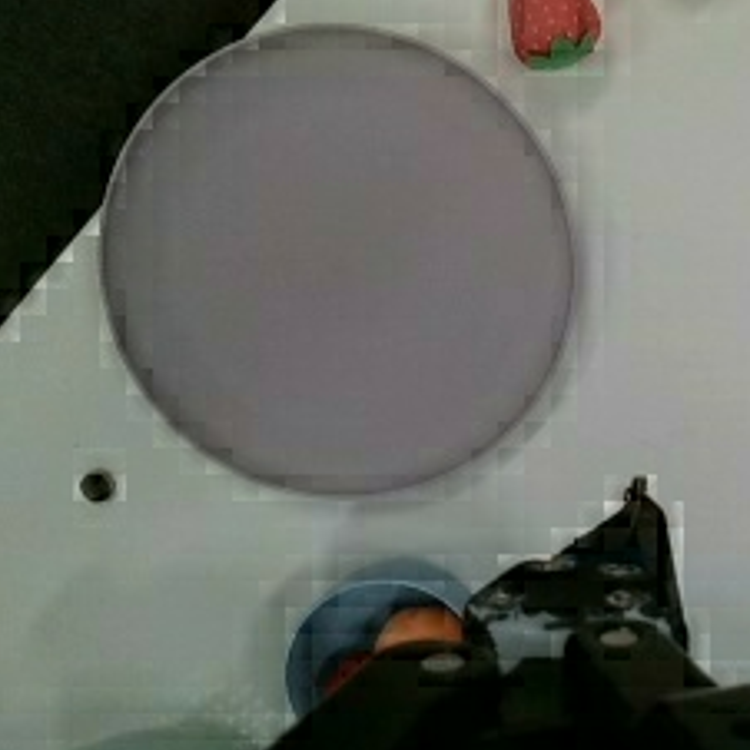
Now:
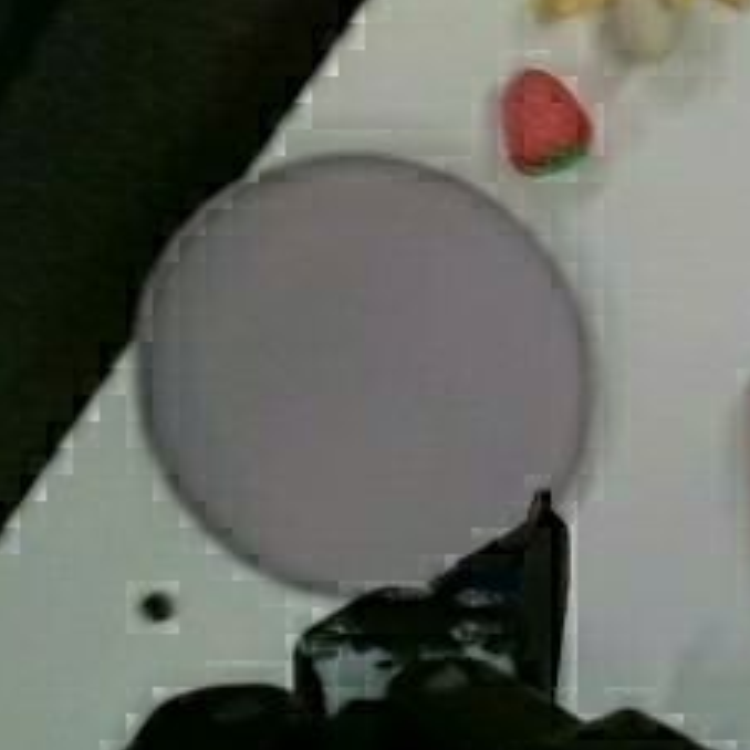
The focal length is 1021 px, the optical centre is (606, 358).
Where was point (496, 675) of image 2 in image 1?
on the gripper
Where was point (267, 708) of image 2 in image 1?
on the gripper
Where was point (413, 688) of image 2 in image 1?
on the gripper
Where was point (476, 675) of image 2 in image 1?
on the gripper
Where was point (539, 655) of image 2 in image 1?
on the gripper
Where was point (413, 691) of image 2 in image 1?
on the gripper
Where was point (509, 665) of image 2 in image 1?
on the gripper
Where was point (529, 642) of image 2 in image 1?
on the gripper
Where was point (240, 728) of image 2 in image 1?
on the gripper
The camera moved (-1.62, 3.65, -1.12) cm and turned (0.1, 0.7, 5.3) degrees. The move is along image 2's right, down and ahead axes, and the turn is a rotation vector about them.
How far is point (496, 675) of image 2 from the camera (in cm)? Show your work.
Match in image 1: it moves with the camera, so can't triangulate
Depth by eye ≈ 10.2 cm
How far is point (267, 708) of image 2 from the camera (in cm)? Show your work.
Match in image 1: it moves with the camera, so can't triangulate
Depth by eye ≈ 9.4 cm
